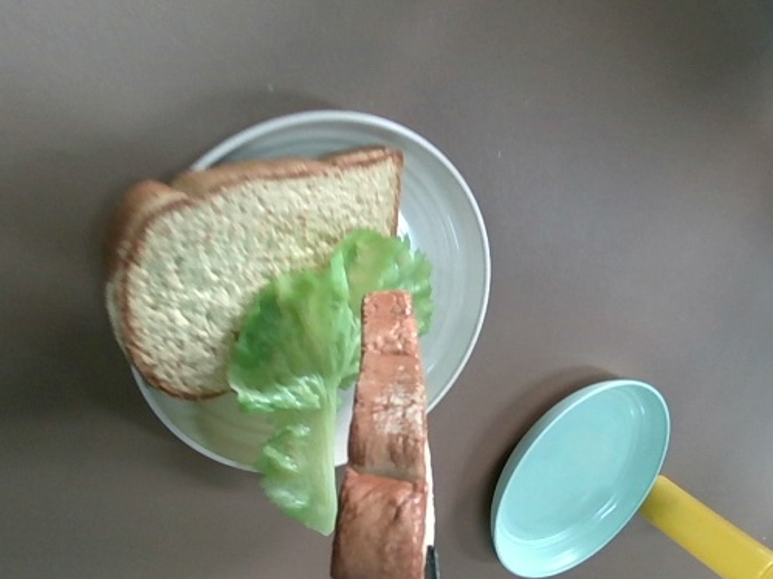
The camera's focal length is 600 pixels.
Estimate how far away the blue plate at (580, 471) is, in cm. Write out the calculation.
True size ≈ 19.4 cm
Edges: (499, 555), (659, 395)
Size in the image = √((659 − 499)² + (555 − 395)²) = 226 px
Depth = focal length × true size ÷ size in the image = 600 × 19.4 ÷ 226 = 51.5 cm
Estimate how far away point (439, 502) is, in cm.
46.5
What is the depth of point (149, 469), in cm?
32.6
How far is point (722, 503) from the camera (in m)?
0.76
